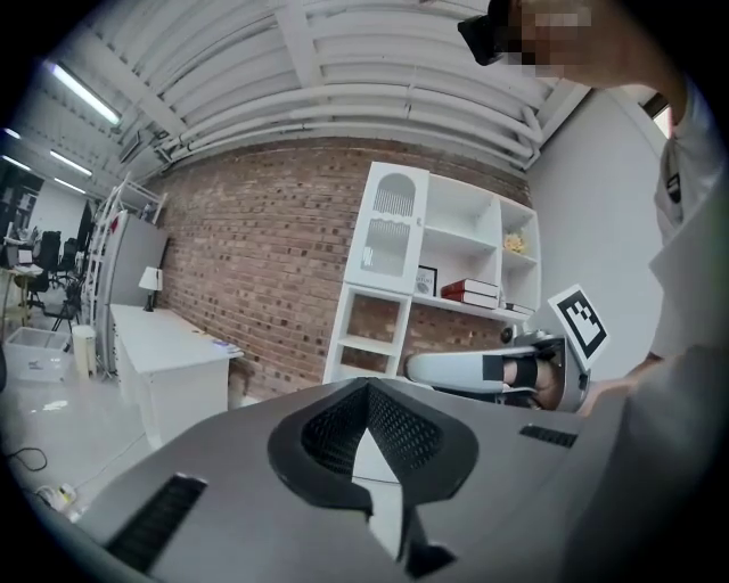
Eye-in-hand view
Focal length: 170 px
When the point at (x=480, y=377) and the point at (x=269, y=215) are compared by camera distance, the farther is the point at (x=269, y=215).
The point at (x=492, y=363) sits 10.5 cm from the camera.
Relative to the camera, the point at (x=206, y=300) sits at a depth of 108.2 cm.
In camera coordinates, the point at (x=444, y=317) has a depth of 97.9 cm.
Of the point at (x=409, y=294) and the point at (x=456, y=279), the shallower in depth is the point at (x=409, y=294).
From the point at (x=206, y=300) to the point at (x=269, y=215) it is 83.8 cm.
